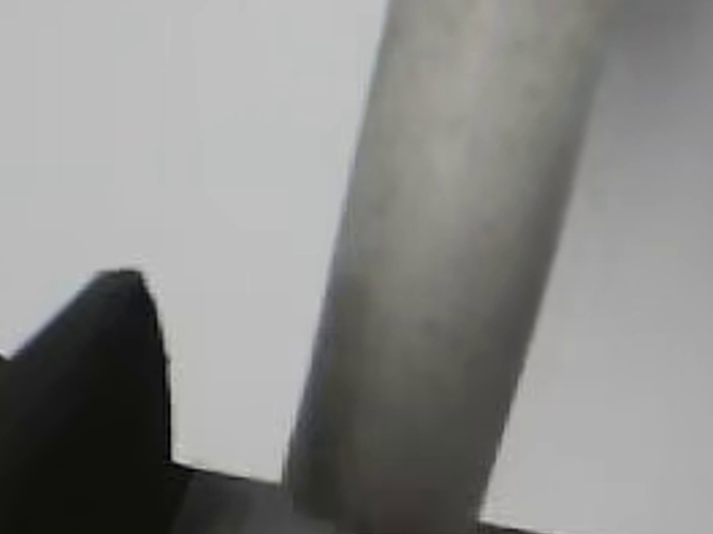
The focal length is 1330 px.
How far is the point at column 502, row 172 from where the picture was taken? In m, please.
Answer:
The depth is 0.116 m.
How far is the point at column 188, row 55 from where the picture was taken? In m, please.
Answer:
The depth is 0.272 m.
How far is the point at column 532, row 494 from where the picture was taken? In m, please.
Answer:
The depth is 0.324 m.
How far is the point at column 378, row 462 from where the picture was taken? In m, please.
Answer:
The depth is 0.128 m.
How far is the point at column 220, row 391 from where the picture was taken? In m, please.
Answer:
The depth is 0.317 m.
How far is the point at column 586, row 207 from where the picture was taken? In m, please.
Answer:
The depth is 0.281 m.
